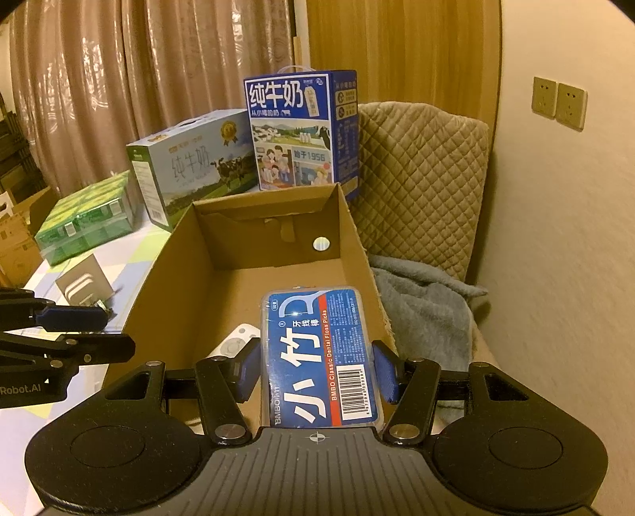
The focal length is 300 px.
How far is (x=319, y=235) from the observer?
1.440 feet

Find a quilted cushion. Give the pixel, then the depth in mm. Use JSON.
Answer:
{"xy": [420, 178], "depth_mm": 663}

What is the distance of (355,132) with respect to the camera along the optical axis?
0.540 meters

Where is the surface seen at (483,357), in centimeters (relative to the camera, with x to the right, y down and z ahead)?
(42.1, 20.7, 64.5)

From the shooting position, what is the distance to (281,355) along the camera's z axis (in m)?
0.122

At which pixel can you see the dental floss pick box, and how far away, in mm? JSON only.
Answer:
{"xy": [319, 357], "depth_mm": 122}

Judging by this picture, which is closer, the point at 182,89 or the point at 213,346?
the point at 213,346

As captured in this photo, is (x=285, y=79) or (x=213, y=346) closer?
(x=213, y=346)

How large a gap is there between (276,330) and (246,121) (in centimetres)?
63.6

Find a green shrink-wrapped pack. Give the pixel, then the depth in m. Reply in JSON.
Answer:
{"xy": [87, 218], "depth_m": 0.517}

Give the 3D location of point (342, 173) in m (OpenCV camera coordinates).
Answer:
(0.048, -0.198, 0.555)

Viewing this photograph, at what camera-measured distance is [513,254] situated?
0.670 metres

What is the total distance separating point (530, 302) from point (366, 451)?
77.0 centimetres

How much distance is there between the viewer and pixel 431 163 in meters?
0.641

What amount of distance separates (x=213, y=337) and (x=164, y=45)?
1.505 meters

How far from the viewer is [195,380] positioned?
3.21 inches

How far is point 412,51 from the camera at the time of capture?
0.515m

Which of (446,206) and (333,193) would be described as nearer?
(333,193)

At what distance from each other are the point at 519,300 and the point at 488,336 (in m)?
0.207

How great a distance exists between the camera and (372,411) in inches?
4.21
